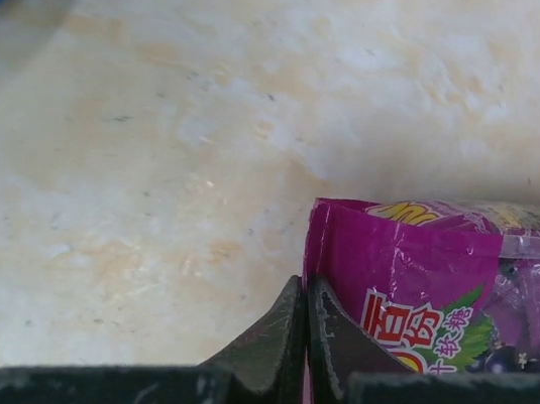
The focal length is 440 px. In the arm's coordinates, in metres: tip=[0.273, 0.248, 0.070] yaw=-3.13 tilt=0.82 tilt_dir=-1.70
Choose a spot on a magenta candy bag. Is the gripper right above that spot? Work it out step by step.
Magenta candy bag: at (498, 301)
Spot straight below the gripper: (292, 260)
Gap right in the picture ≈ 0.061 m
Gap up in the picture ≈ -0.005 m
Picture right, in the arm's axes = (cos(yaw), sin(yaw)) = (cos(-3.13), sin(-3.13)) = (-1.000, -0.012)
Picture up, in the arm's axes = (-sin(yaw), cos(yaw)) = (0.012, -1.000)
Move = gap right × picture right + gap up × picture up = 0.061 × (-1.000, -0.012) + (-0.005) × (0.012, -1.000) = (-0.061, 0.004) m
Goal = tip + move = (0.273, 0.248) + (-0.061, 0.004) = (0.212, 0.252) m
Length of the move = √((-0.061)² + 0.004²) = 0.061 m
Lined up (within 0.02 m)? 0.061 ≥ 0.02, so no
